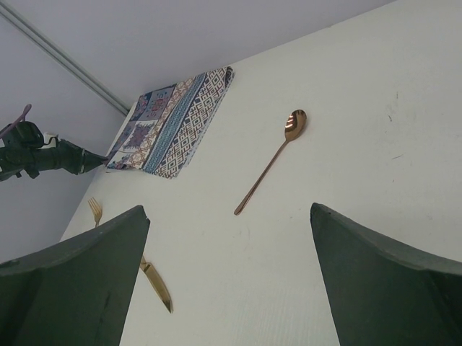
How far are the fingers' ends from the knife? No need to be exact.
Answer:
421 millimeters
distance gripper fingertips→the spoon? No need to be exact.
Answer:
350 millimeters
